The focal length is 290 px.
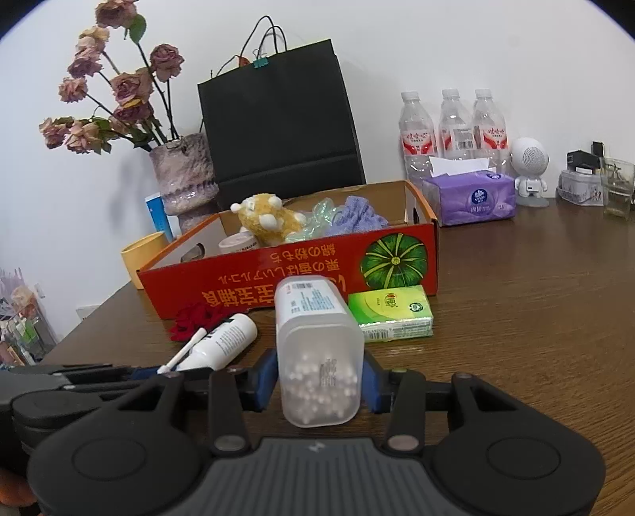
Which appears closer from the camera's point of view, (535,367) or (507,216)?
(535,367)

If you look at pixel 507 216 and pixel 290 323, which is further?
pixel 507 216

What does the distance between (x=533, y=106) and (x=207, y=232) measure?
0.686 m

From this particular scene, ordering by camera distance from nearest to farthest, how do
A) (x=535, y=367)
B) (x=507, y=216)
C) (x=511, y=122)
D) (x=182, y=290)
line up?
(x=535, y=367), (x=182, y=290), (x=507, y=216), (x=511, y=122)

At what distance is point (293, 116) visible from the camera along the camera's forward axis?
412 millimetres

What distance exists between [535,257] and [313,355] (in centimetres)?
30.6

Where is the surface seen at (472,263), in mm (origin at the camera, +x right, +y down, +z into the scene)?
(173, -26, 297)

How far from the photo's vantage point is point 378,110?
0.484 meters

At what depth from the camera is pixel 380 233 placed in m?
0.235

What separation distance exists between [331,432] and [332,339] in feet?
0.207

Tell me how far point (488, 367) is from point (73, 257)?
4.128 ft

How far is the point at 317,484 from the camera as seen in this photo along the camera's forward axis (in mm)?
45

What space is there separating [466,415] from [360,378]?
0.065 metres

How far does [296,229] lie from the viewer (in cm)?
39.0

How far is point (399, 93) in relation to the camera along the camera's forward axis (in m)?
0.459

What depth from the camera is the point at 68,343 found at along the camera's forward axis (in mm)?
345

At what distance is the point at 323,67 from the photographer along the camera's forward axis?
363mm

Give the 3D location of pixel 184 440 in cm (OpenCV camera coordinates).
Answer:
(-2.9, 3.3, 5.3)

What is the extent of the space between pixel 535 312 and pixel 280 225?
0.304 metres

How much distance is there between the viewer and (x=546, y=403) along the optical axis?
0.128m

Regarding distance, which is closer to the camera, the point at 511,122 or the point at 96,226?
the point at 511,122

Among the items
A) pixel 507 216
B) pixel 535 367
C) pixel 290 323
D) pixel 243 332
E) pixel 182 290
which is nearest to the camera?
pixel 290 323

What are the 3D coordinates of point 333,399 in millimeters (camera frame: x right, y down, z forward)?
(8, 51, 126)
